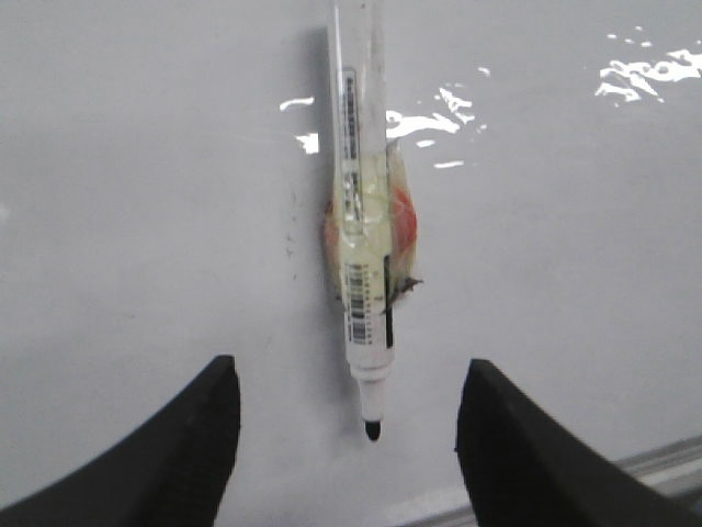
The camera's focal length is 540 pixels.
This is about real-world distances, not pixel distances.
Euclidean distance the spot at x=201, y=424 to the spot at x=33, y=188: 11.0 cm
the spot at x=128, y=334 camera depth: 16.9 cm
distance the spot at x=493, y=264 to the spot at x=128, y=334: 12.1 cm
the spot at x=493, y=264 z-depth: 18.6 cm
